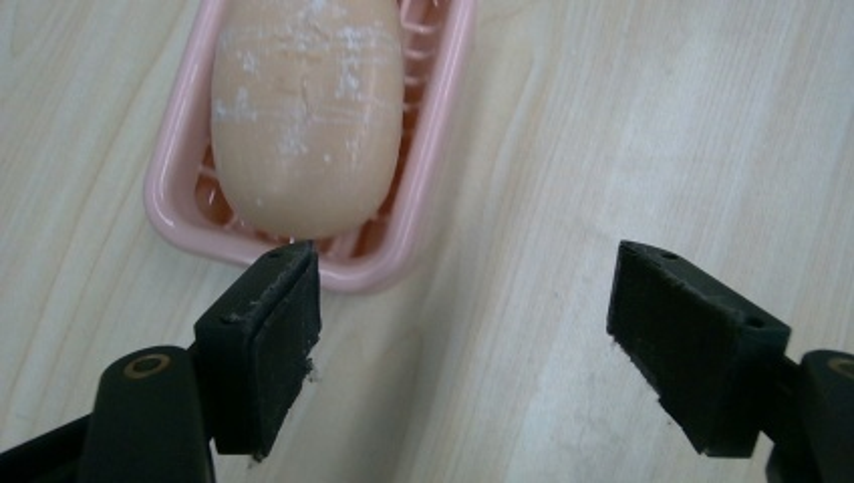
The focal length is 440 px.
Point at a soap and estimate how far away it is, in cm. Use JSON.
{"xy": [303, 111], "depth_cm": 12.1}
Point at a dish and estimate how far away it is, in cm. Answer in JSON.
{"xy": [377, 264], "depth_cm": 13.0}
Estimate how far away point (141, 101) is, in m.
0.168
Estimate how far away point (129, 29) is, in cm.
17.0
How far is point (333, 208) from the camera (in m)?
0.125
